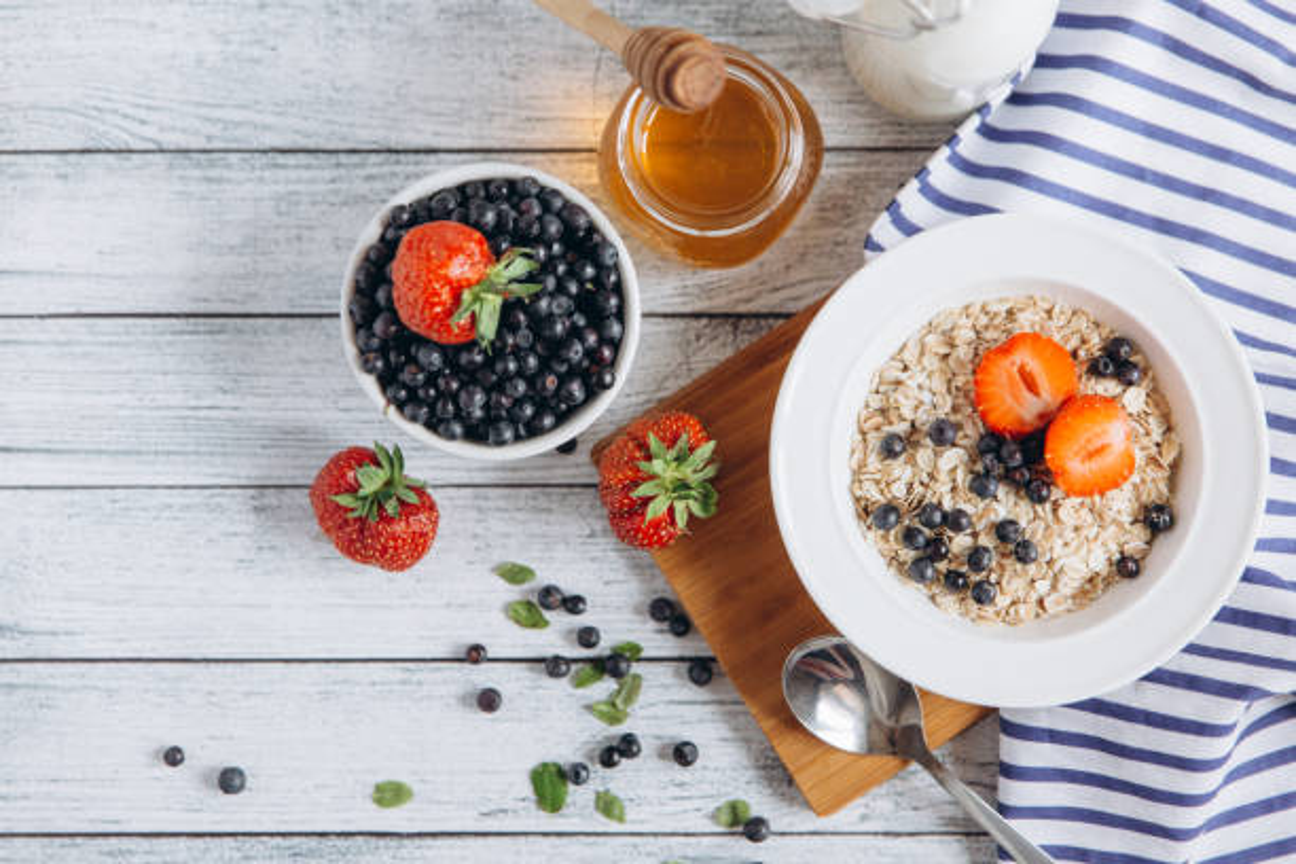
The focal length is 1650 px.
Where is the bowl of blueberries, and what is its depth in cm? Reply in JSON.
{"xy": [526, 320], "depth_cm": 70.6}
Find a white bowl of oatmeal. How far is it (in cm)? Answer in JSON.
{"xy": [1072, 538], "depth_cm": 69.6}
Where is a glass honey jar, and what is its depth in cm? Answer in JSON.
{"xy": [714, 166], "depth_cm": 75.5}
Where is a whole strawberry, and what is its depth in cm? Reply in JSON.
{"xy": [456, 282], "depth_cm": 68.2}
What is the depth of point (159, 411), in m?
0.799
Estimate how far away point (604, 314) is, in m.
0.717
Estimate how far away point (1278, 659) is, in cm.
72.9
